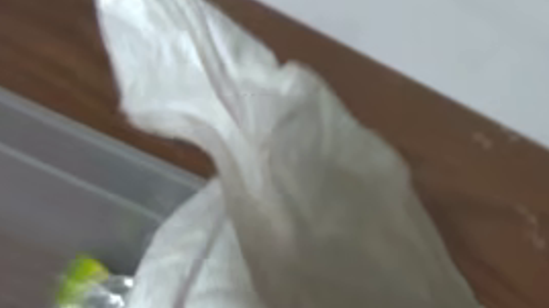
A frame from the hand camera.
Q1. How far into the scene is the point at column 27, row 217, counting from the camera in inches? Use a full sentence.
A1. From the look of it, the point at column 27, row 217 is 13.4 in from the camera.

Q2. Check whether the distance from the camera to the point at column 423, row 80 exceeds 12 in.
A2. yes

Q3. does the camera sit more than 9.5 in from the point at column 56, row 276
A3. yes

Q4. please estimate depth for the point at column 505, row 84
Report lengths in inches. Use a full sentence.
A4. From the look of it, the point at column 505, row 84 is 18.1 in from the camera.

